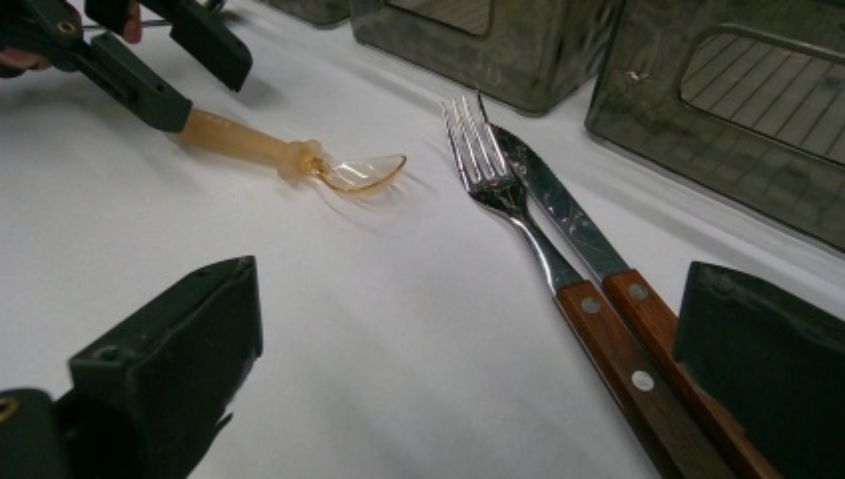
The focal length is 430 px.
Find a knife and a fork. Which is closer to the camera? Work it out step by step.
Knife: pixel (650, 318), depth ≈ 13.4 cm
Fork: pixel (682, 452), depth ≈ 10.9 cm
Depths: 10.9 < 13.4
Closer to the camera: fork
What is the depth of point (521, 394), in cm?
12.9
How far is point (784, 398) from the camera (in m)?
0.064
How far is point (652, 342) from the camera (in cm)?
13.0
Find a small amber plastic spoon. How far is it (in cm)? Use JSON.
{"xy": [212, 132], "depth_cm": 20.4}
